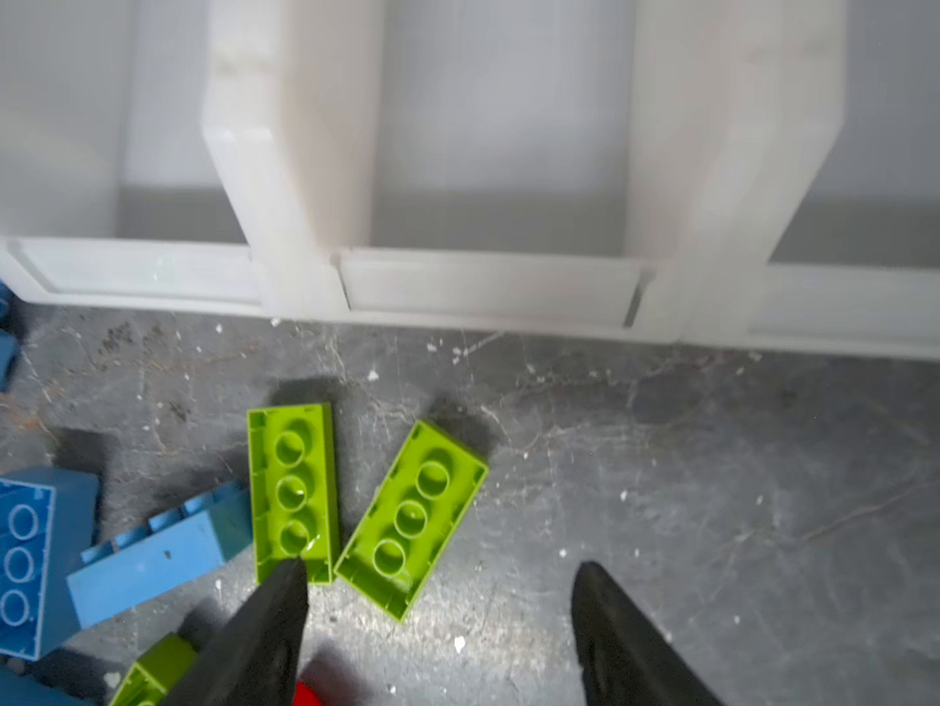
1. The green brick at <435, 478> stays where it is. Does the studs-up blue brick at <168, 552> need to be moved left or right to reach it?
Right.
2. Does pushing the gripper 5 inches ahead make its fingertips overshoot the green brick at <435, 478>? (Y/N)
Y.
